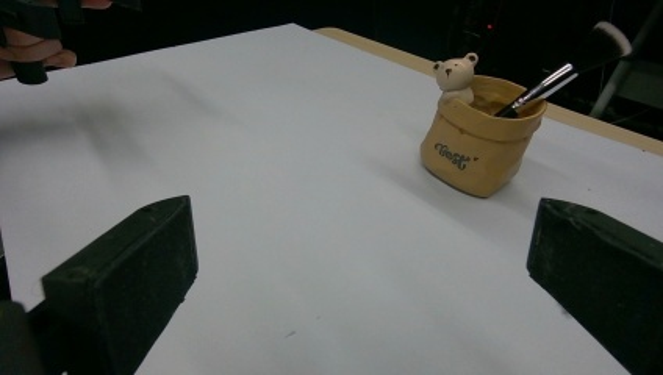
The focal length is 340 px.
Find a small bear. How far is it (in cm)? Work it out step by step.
Pixel: (454, 71)
Endpoints: (455, 58), (455, 97)
Size in pixels = 97 - 58 = 39 px
Real size ≈ 2.8 cm
Distance = focal length × real size / size in pixels = 340 × 2.8 / 39 = 24.4 cm
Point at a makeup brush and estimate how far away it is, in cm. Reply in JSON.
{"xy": [604, 46], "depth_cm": 22.6}
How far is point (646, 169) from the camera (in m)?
0.32
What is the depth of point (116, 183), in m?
0.30
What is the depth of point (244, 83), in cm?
46.3
